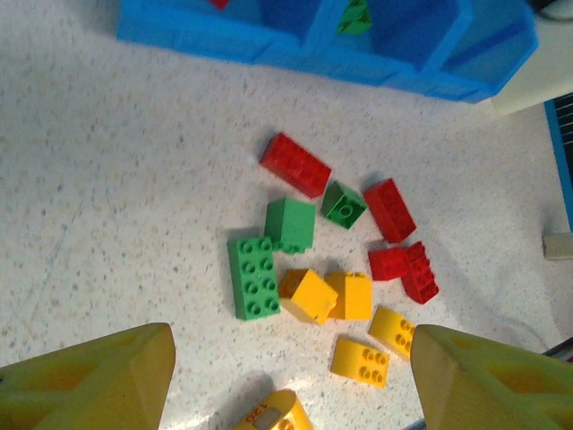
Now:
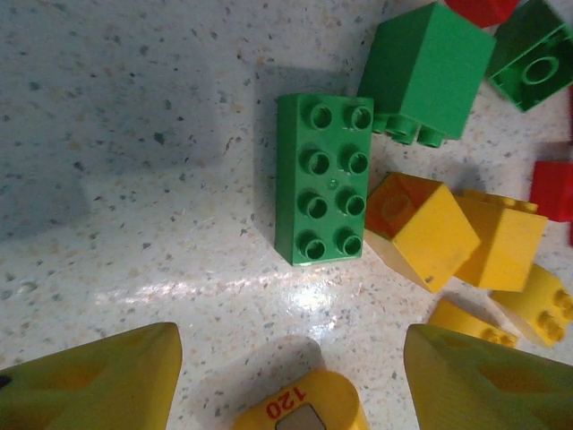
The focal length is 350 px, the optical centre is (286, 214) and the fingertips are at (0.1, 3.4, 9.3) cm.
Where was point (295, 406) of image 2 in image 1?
[262, 411]
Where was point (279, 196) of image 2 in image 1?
[234, 288]
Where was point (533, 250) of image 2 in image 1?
[369, 296]
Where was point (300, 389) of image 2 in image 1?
[263, 403]
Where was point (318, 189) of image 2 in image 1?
[252, 280]
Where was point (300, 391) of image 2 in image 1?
[264, 404]
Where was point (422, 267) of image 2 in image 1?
[310, 310]
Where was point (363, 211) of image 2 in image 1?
[276, 288]
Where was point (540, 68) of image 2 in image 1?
[345, 210]
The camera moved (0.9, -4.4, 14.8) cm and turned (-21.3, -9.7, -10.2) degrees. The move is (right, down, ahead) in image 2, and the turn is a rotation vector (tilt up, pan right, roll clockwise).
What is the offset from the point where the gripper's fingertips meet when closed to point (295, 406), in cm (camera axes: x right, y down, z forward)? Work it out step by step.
Match in image 1: (262, 411)
Lens distortion: small
Corrected for the turn = (262, 411) rotated by (21.3, 9.7, 10.2) degrees = (301, 262)
Disparity in y = 262 - 406 = -144 px
Pixels from centre = 262 - 214 = 48 px
Depth = (focal length · move down - pixels from centre · move ahead) / disparity = (350 · (-4.4) - 48 · 14.8) / (-144) = (-1540 - 710.4) / (-144) = -2250.4 / (-144) = 15.6 cm
Right of the camera = (x - centre x) · depth / focal length = (295 - 286) · 15.6 / 350 = 0.4 cm
Down from the camera = (y - centre y) · depth / focal length = (406 - 214) · 15.6 / 350 = 8.6 cm
From the fingertips = (right, down, depth) - fingertips = (0.4, 8.6, 15.6) - (0.1, 3.4, 9.3) = (0.3, 5.2, 6.3) cm
Between the fingers? no
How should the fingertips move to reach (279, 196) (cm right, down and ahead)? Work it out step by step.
Match in image 1: (234, 288)
Lens distortion: small
Corrected for the turn = (234, 288) rotated by (21.3, 9.7, 10.2) degrees = (294, 152)
Disparity in y = 152 - 196 = -44 px
Pixels from centre = 152 - 214 = -62 px
Depth = (focal length · move down - pixels from centre · move ahead) / disparity = (350 · (-4.4) - (-62) · 14.8) / (-44) = (-1540 - (-917.6)) / (-44) = -622.4 / (-44) = 14.1 cm
Right of the camera = (x - centre x) · depth / focal length = (279 - 286) · 14.1 / 350 = -0.3 cm
Down from the camera = (y - centre y) · depth / focal length = (196 - 214) · 14.1 / 350 = -0.7 cm
From the fingertips = (right, down, depth) - fingertips = (-0.3, -0.7, 14.1) - (0.1, 3.4, 9.3) = (-0.4, -4.1, 4.8) cm
Between the fingers? no
